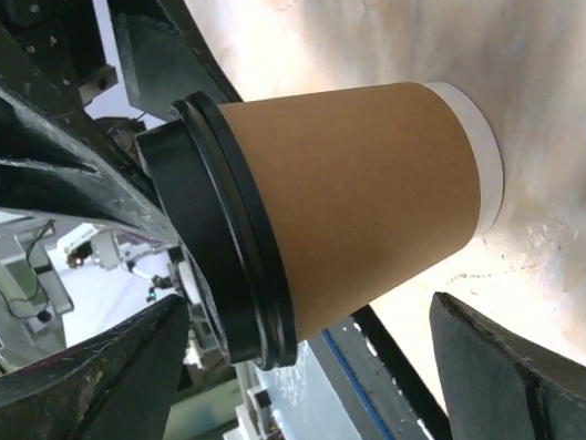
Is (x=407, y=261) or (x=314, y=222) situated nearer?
(x=314, y=222)

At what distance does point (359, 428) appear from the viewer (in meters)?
0.381

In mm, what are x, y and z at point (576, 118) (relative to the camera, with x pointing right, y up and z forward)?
(75, 27, 123)

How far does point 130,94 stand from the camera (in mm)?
229

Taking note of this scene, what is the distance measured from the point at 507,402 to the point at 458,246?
85 mm

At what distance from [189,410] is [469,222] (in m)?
5.317

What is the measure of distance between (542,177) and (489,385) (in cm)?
7.4

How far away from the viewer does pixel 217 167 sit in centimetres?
11.8

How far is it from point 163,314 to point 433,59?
0.125 m

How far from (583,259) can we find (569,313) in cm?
2.1

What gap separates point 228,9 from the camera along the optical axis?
1.246 feet

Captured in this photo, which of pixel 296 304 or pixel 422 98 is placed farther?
pixel 422 98

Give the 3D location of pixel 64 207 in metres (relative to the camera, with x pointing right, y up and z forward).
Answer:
(-0.085, 0.004, 0.184)

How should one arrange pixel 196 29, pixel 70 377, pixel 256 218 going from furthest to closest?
pixel 196 29
pixel 256 218
pixel 70 377

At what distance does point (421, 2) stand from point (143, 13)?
108mm

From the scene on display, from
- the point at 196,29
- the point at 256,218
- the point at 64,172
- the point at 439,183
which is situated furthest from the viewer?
the point at 196,29

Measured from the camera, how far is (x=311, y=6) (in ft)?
0.805

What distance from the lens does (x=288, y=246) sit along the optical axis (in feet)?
0.403

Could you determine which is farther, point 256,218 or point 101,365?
point 256,218

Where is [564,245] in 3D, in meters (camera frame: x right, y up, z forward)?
(0.082, -0.008, 0.140)

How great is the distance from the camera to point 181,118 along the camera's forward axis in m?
0.132

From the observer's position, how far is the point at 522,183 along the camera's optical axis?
148mm

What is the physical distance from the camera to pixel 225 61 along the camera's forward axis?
1.422 ft
